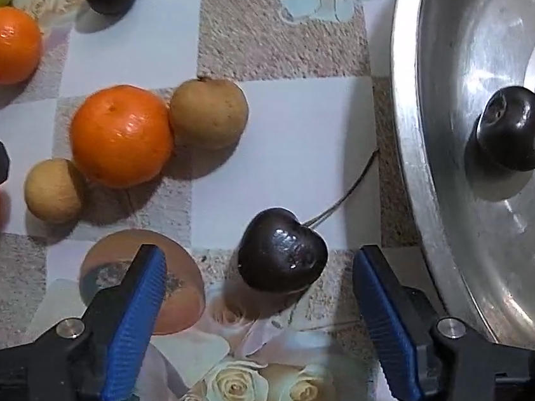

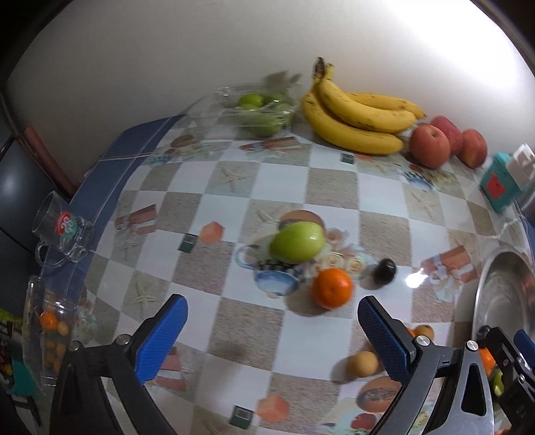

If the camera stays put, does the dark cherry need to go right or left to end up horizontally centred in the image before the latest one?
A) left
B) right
A
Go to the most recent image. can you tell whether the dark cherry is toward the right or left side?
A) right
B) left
A
